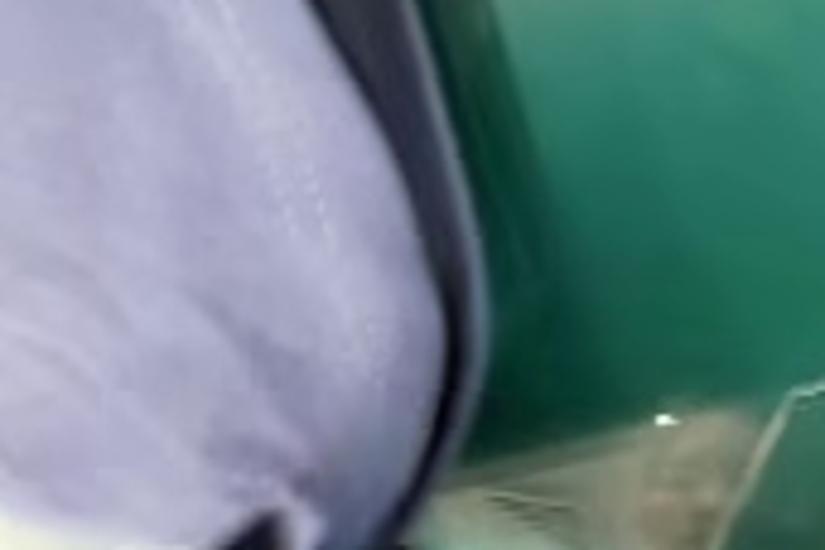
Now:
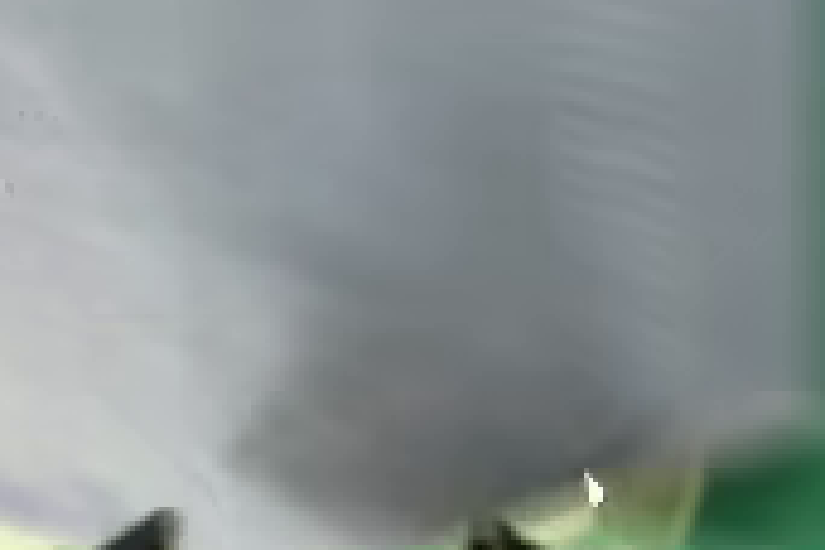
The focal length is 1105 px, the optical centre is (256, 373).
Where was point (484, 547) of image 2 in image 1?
on the gripper
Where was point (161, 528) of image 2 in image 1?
on the gripper
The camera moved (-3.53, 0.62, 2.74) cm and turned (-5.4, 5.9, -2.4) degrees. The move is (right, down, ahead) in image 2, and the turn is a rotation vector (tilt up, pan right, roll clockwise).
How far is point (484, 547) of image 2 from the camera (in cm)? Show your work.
Match in image 1: it moves with the camera, so can't triangulate
Estimated depth ≈ 14.8 cm
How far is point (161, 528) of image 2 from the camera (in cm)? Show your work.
Match in image 1: it moves with the camera, so can't triangulate
Estimated depth ≈ 15.8 cm
